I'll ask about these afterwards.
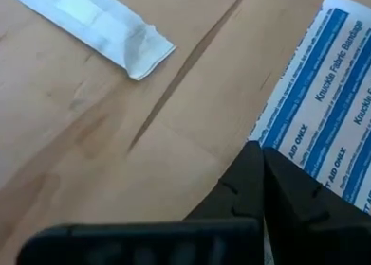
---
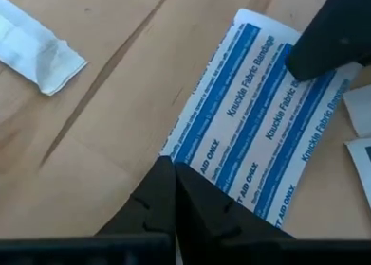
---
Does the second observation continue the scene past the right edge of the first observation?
yes

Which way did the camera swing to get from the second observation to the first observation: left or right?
left

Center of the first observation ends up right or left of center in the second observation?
left

